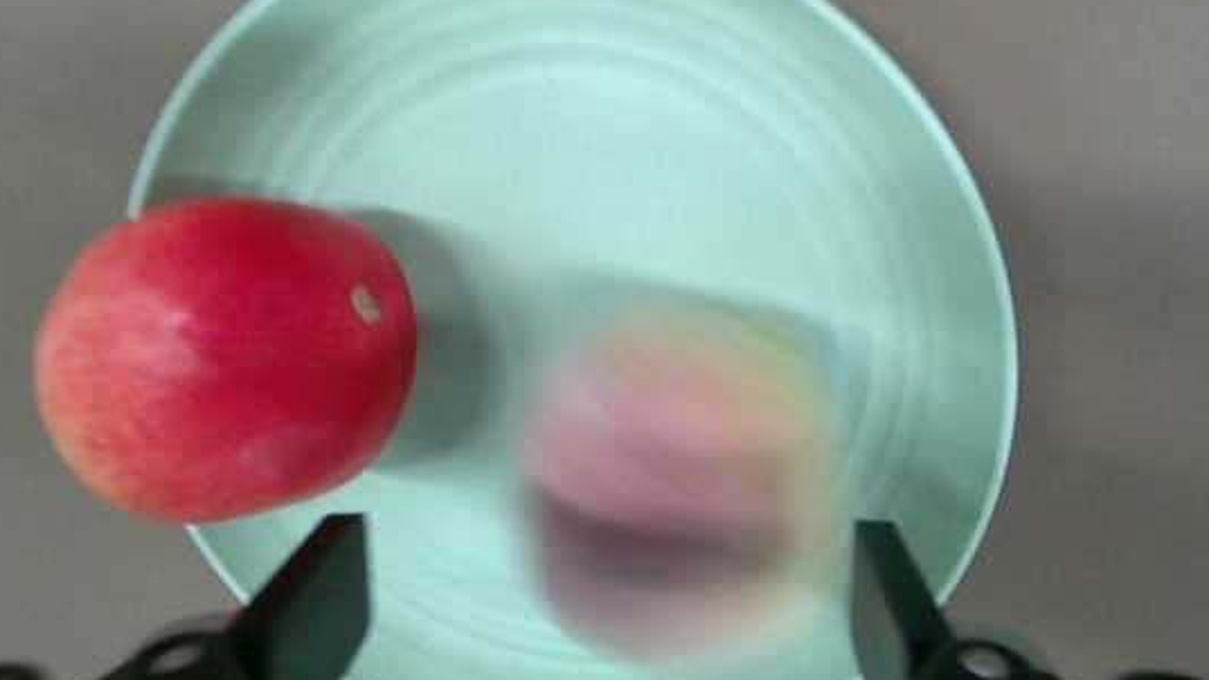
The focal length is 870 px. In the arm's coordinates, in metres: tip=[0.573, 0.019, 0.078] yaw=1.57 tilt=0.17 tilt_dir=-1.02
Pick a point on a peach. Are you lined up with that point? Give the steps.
Peach: pixel (674, 478)
Where the gripper would land: (663, 410)
Gap right in the picture ≈ 0.003 m
Gap up in the picture ≈ -0.018 m
Picture right, in the arm's axes = (cos(yaw), sin(yaw)) = (cos(1.57), sin(1.57)) = (0.001, 1.000)
Picture up, in the arm's axes = (-sin(yaw), cos(yaw)) = (-1.000, 0.001)
Move = gap right · picture right + gap up · picture up = 0.003 · (0.001, 1.000) + (-0.018) · (-1.000, 0.001) = (0.018, 0.003) m
New position = tip + move = (0.573, 0.019) + (0.018, 0.003) = (0.591, 0.022) m
Distance to move = √(0.018² + 0.003²) = 0.018 m
Lined up (within 0.02 m)? 0.018 < 0.02, so yes
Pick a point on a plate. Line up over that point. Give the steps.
Plate: pixel (579, 86)
Where the gripper would land: (663, 410)
Gap right in the picture ≈ -0.021 m
Gap up in the picture ≈ 0.082 m
Picture right, in the arm's axes = (cos(yaw), sin(yaw)) = (cos(1.57), sin(1.57)) = (0.001, 1.000)
Picture up, in the arm's axes = (-sin(yaw), cos(yaw)) = (-1.000, 0.001)
Move = gap right · picture right + gap up · picture up = -0.021 · (0.001, 1.000) + 0.082 · (-1.000, 0.001) = (-0.082, -0.021) m
New position = tip + move = (0.573, 0.019) + (-0.082, -0.021) = (0.491, -0.002) m
Distance to move = √((-0.082)² + (-0.021)²) = 0.085 m
Lined up to begin with (within 0.02 m)? 0.085 ≥ 0.02, so no
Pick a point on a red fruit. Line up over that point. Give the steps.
Red fruit: pixel (224, 352)
Where the gripper would land: (663, 410)
Gap right in the picture ≈ -0.076 m
Gap up in the picture ≈ 0.035 m
Picture right, in the arm's axes = (cos(yaw), sin(yaw)) = (cos(1.57), sin(1.57)) = (0.001, 1.000)
Picture up, in the arm's axes = (-sin(yaw), cos(yaw)) = (-1.000, 0.001)
Move = gap right · picture right + gap up · picture up = -0.076 · (0.001, 1.000) + 0.035 · (-1.000, 0.001) = (-0.035, -0.076) m
New position = tip + move = (0.573, 0.019) + (-0.035, -0.076) = (0.538, -0.057) m
Distance to move = √((-0.035)² + (-0.076)²) = 0.084 m
Lined up to begin with (within 0.02 m)? 0.084 ≥ 0.02, so no
